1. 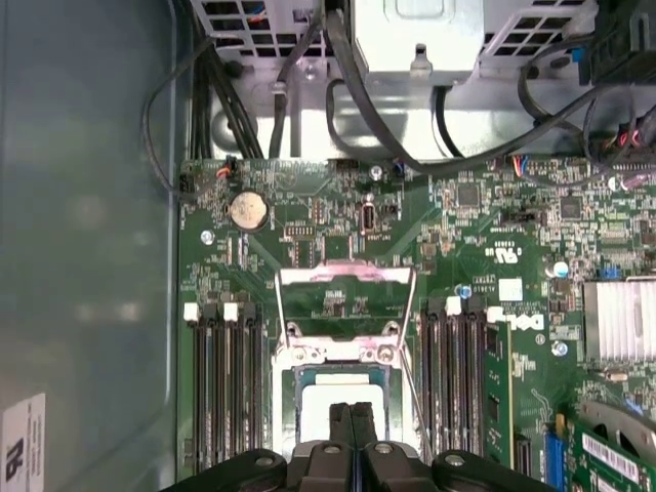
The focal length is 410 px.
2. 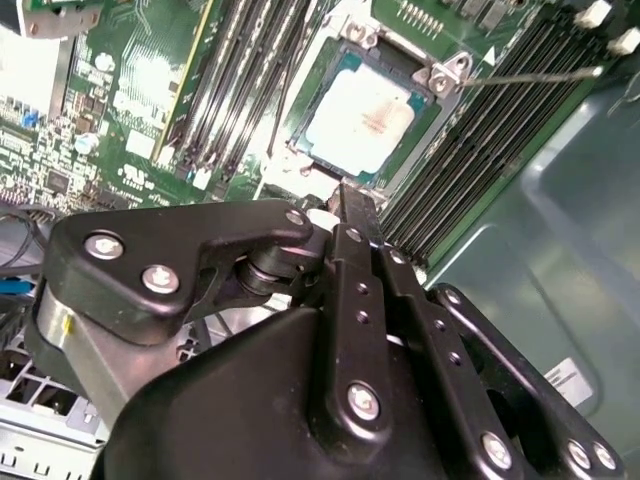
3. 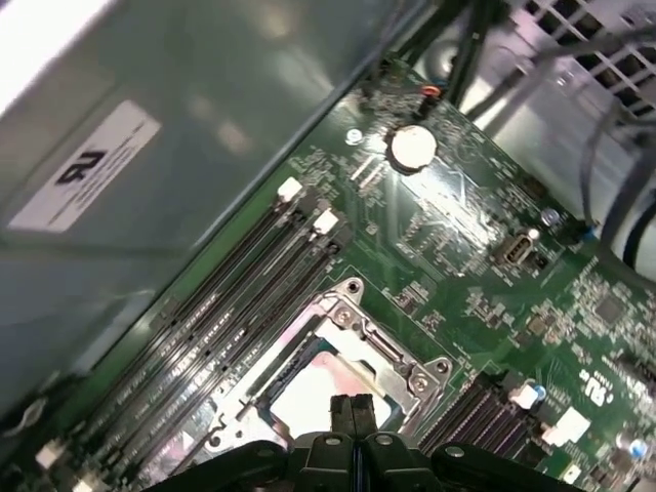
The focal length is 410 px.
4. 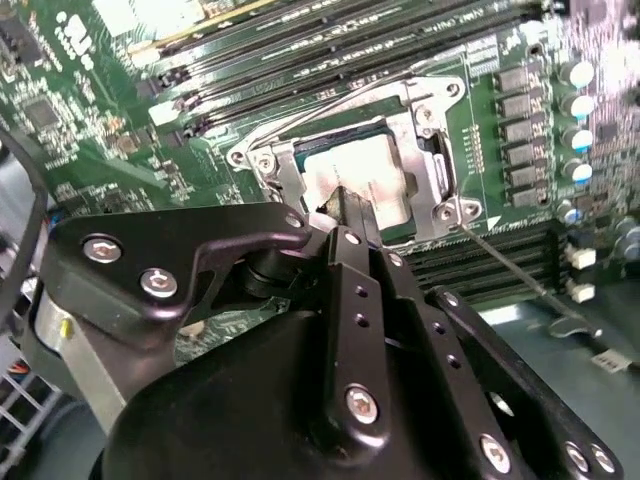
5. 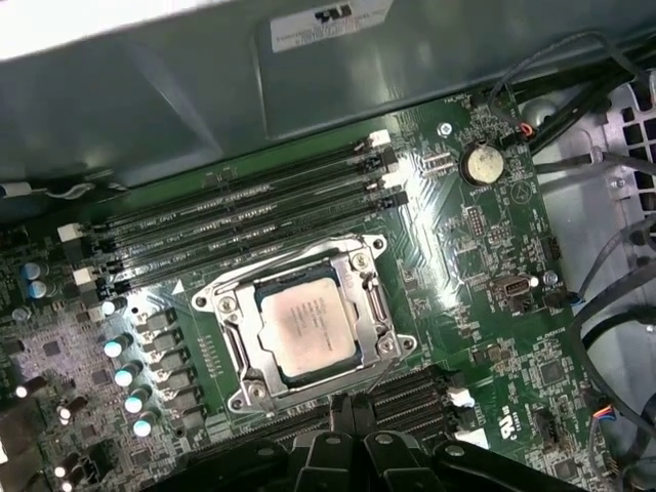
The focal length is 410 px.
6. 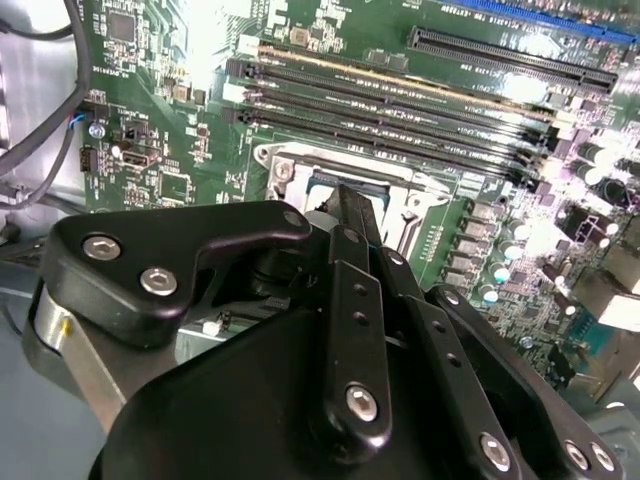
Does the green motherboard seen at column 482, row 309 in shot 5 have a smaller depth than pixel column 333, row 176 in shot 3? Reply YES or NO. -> NO
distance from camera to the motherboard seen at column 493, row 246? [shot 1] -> approx. 229 mm
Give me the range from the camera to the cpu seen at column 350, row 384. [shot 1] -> approx. 217 mm
